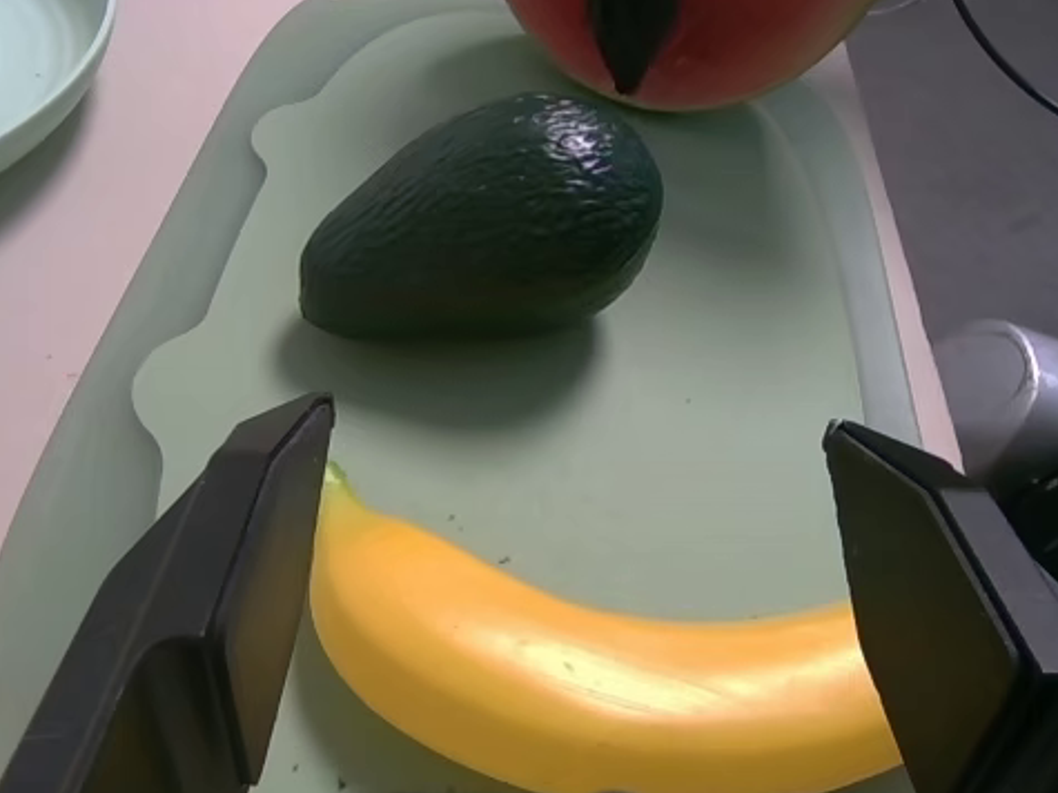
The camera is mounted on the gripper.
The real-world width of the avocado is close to 55 millimetres.
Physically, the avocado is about 83 millimetres in length.
